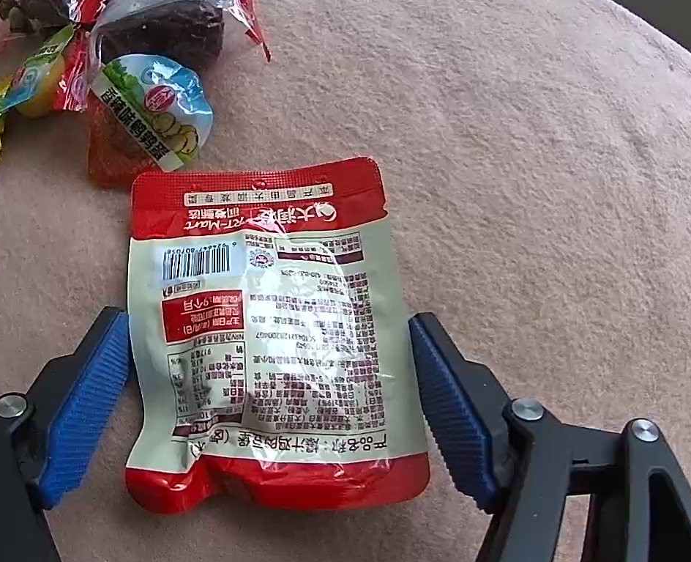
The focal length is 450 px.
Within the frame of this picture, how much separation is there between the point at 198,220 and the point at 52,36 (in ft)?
0.347

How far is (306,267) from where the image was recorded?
4.80 inches

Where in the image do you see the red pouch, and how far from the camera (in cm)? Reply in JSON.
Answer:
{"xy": [273, 323], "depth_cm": 11.0}

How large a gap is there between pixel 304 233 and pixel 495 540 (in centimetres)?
9.4

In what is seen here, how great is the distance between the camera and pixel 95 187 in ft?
0.416

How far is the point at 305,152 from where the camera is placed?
0.454ft

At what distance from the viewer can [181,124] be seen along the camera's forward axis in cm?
12.2

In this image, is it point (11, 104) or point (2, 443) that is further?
point (11, 104)

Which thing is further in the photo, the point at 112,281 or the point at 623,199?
the point at 623,199

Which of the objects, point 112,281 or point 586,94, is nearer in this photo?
point 112,281

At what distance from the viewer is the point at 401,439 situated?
106 mm

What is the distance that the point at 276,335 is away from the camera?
10.9 centimetres

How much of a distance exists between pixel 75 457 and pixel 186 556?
48 mm

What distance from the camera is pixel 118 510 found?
10.0cm

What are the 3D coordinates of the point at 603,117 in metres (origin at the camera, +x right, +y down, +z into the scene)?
(0.110, -0.060, 0.156)

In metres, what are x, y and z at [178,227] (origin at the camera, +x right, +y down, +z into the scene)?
(-0.047, -0.015, 0.121)

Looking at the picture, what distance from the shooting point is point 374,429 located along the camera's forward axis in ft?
0.349

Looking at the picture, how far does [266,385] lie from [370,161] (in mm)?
75
